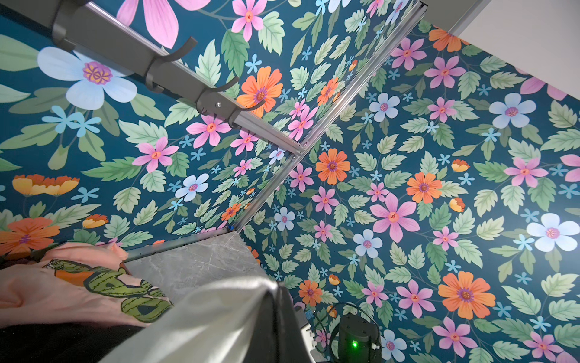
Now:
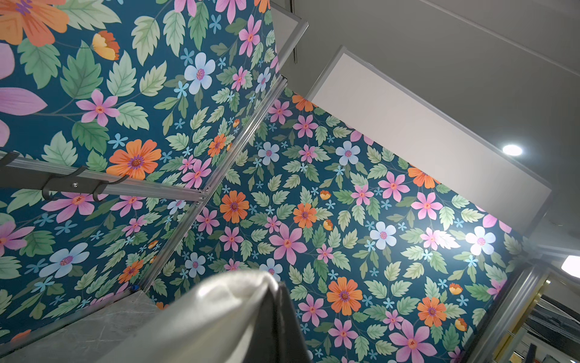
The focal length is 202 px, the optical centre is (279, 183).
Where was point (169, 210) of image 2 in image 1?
[269, 160]
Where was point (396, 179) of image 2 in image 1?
out of view
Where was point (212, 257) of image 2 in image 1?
[302, 216]
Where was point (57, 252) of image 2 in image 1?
[189, 177]
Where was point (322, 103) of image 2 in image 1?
[473, 40]
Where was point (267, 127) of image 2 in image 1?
[386, 74]
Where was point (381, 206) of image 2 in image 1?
[560, 192]
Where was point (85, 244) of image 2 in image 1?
[207, 176]
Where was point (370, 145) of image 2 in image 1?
[557, 100]
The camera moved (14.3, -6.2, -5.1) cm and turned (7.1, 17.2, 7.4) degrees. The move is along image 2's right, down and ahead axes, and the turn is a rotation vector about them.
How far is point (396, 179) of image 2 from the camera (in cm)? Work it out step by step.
Match in image 1: out of view, so can't triangulate
Depth by eye: about 71.5 cm
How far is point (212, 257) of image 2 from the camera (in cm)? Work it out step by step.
Match in image 1: (302, 216)
Lens distortion: small
Without the rotation = (302, 216) rotated by (-7.1, -17.2, -7.4) degrees = (247, 243)
Shift in x = 247 - 212 = 35 px
Pixels from centre = 247 - 279 = -32 px
Depth = (focal length * move right - pixels from centre * move ahead) / shift = (202 * 14.3 - (-32) * (-5.1)) / 35 = (2888.6 - 163.2) / 35 = 2725.4 / 35 = 77.9 cm
